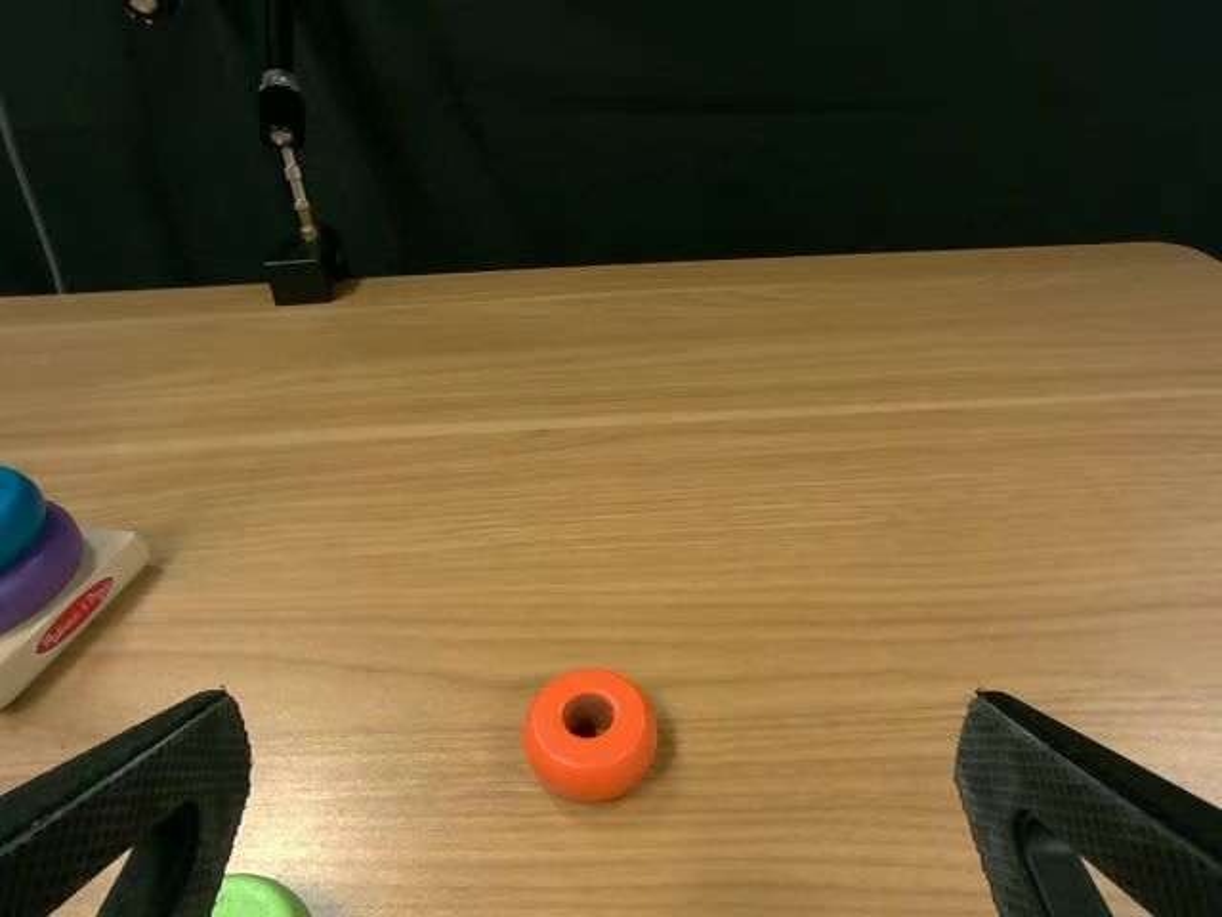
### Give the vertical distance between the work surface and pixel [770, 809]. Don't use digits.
zero centimetres

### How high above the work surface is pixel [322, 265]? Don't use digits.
three centimetres

